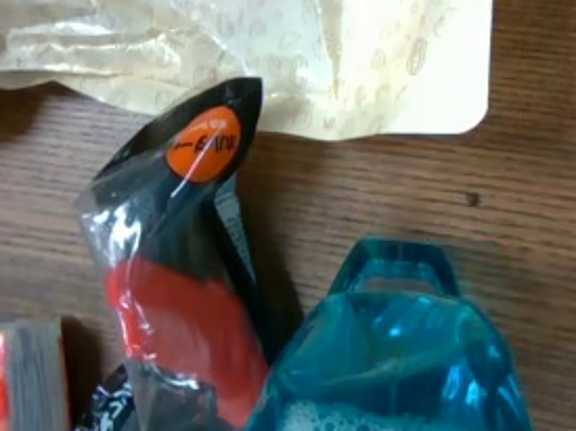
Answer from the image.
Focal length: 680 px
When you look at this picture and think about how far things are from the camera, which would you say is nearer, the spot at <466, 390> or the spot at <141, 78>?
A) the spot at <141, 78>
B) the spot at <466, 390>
B

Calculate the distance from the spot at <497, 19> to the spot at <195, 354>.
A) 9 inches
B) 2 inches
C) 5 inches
C

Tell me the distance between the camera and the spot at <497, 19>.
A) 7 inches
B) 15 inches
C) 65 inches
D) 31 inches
A

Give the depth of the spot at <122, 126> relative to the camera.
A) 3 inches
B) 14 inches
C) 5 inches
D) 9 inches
D

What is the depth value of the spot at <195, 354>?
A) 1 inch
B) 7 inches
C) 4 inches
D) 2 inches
B

